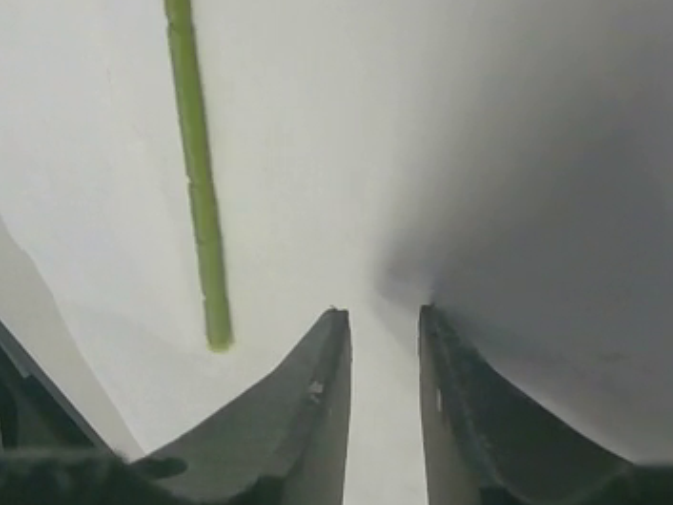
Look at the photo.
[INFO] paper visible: True.
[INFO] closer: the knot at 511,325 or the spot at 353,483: Knot not found.
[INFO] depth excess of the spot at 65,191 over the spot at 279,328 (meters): 0.06
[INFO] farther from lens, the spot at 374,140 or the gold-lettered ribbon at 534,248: No gold-lettered ribbon visible.
